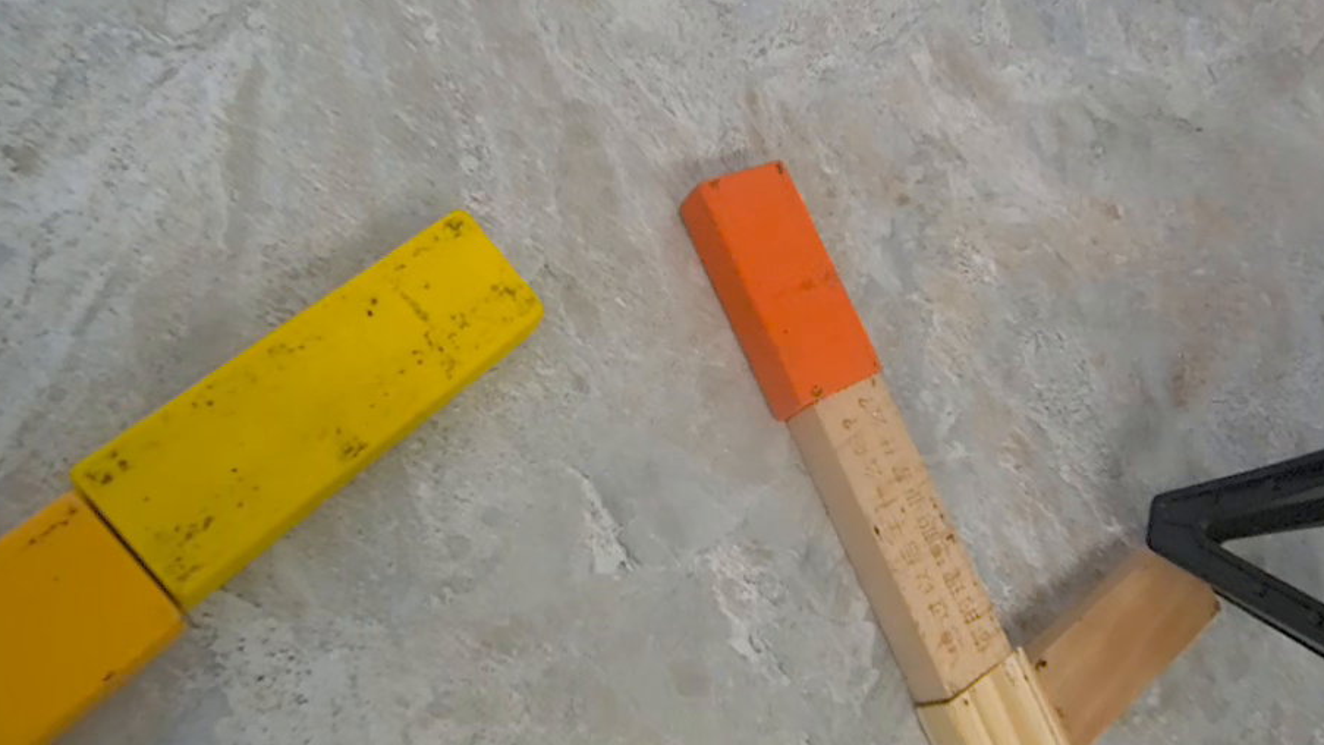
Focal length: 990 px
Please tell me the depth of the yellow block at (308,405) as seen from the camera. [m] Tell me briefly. In this image, the depth of the yellow block at (308,405) is roughly 0.191 m.
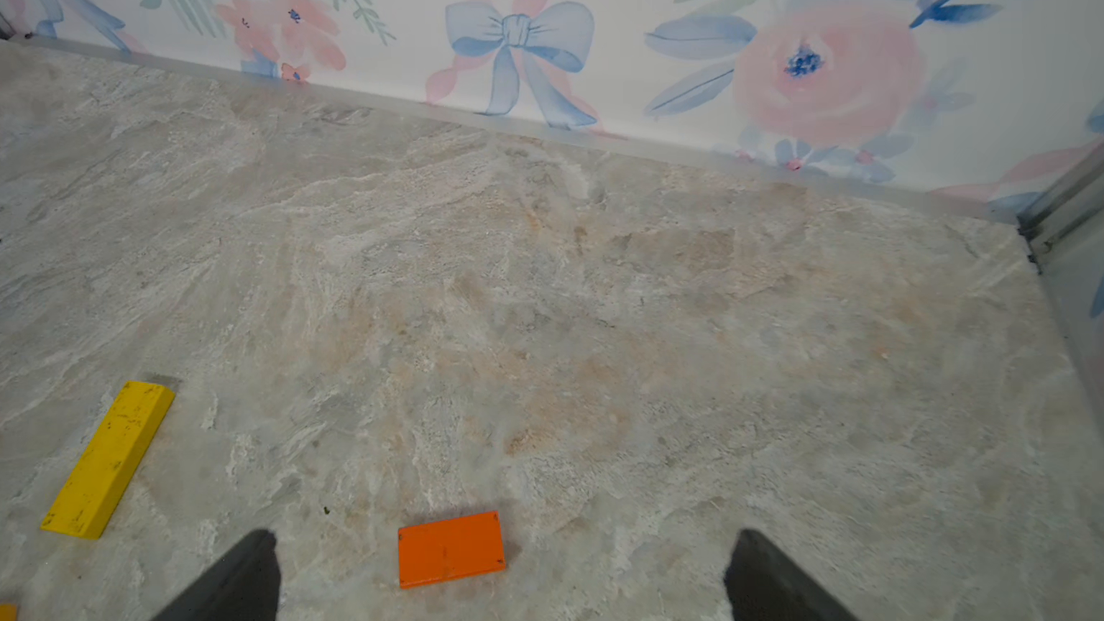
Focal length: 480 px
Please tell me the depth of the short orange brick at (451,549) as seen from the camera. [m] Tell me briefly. In this image, the depth of the short orange brick at (451,549) is roughly 0.281 m.
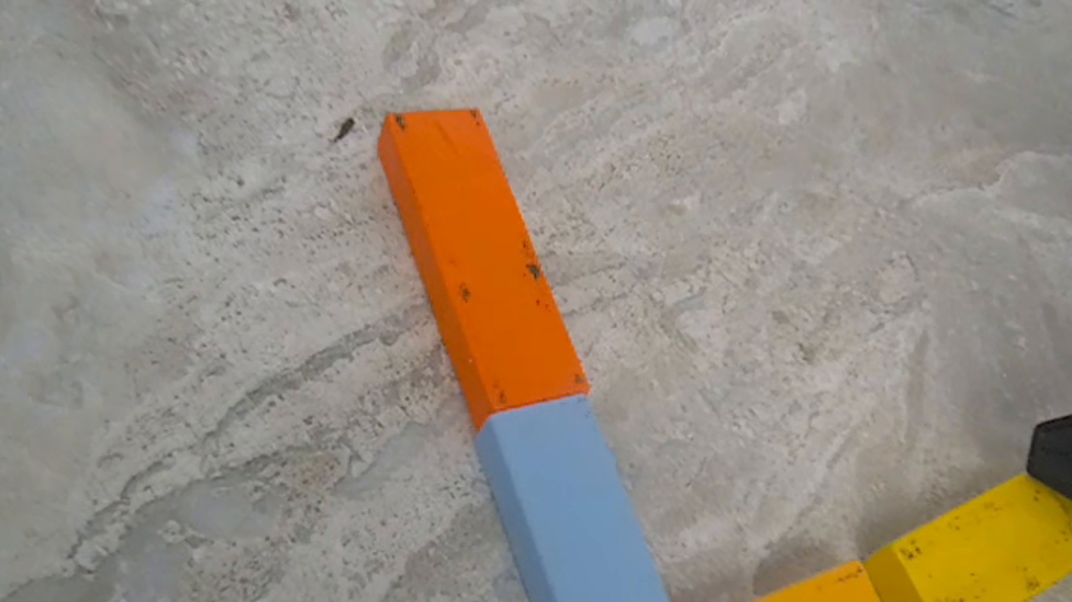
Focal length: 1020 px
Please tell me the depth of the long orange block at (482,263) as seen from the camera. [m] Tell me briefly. In this image, the depth of the long orange block at (482,263) is roughly 0.269 m.
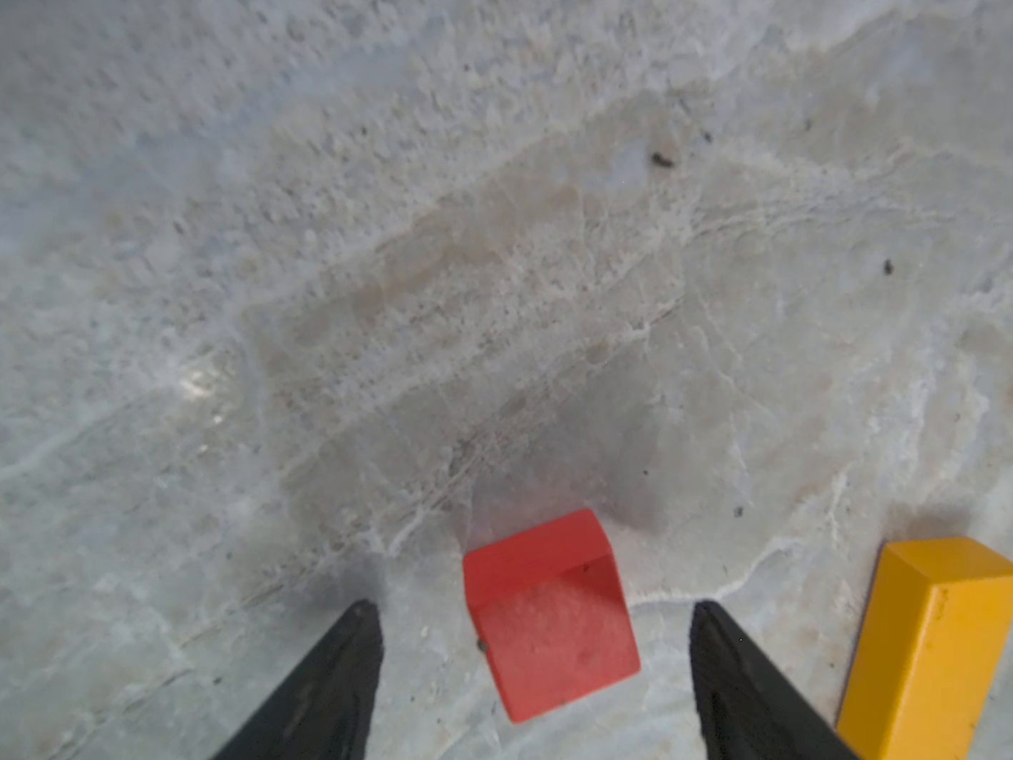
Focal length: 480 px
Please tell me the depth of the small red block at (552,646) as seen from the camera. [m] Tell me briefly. In this image, the depth of the small red block at (552,646) is roughly 0.095 m.
